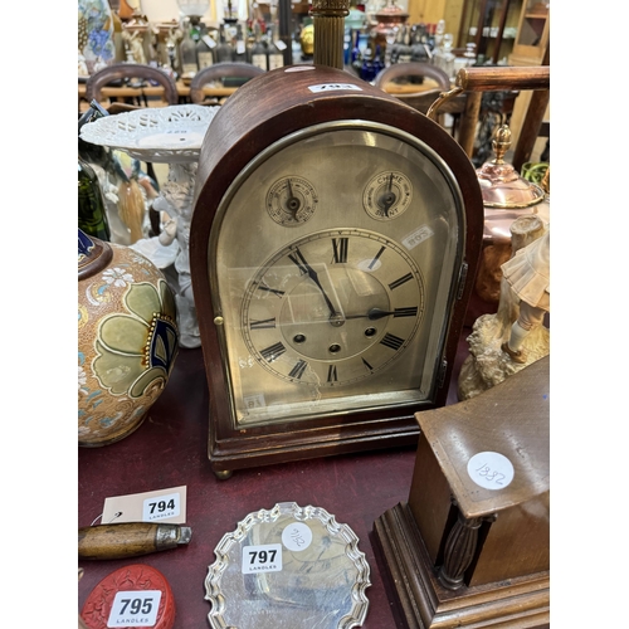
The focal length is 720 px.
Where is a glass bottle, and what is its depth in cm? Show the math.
Position in the image: (91, 204)
Opposite edges: (79, 157), (101, 239)
Size in pixels = sqrt((101 - 79)**2 + (239 - 157)**2) = 85 px
Real size ~ 10.8 cm
Depth = focal length * real size / size in pixels = 720 * 10.8 / 85 = 91.5 cm
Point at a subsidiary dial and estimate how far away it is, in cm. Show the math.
Position in the image: (291, 201)
Opposite edges: (271, 217), (312, 185)
Size in pixels = sqrt((312 - 271)**2 + (217 - 185)**2) = 52 px
Real size ~ 4.5 cm
Depth = focal length * real size / size in pixels = 720 * 4.5 / 52 = 62.3 cm
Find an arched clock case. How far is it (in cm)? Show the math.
Position in the image: (326, 266)
Opposite edges: (311, 454), (345, 73)
Size in pixels = sqrt((345 - 311)**2 + (454 - 73)**2) = 383 px
Real size ~ 35.5 cm
Depth = focal length * real size / size in pixels = 720 * 35.5 / 383 = 66.7 cm
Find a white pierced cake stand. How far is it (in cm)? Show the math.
Position in the image: (176, 193)
Opposite edges: (151, 110), (191, 346)
Size in pixels = sqrt((191 - 151)**2 + (346 - 110)**2) = 239 px
Real size ~ 28.7 cm
Depth = focal length * real size / size in pixels = 720 * 28.7 / 239 = 86.5 cm
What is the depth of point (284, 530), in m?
0.694
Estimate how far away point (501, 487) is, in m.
0.577
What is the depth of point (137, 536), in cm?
67.1
